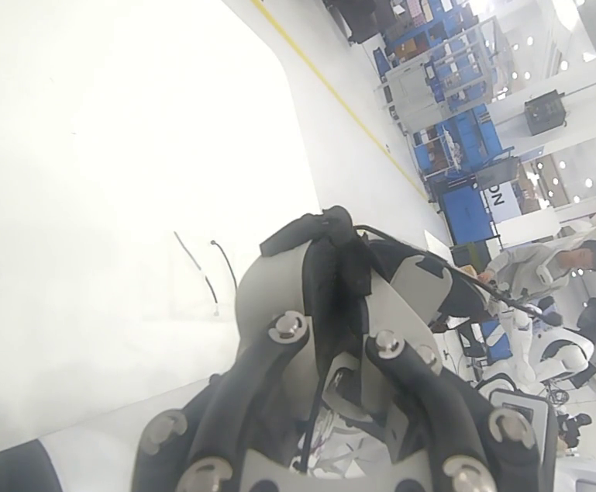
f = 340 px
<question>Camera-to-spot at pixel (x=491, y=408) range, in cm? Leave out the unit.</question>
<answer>7.3</answer>
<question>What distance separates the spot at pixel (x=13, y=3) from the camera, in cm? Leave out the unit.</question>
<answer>32.1</answer>
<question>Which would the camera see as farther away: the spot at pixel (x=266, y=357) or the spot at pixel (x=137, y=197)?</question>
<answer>spot at pixel (x=137, y=197)</answer>
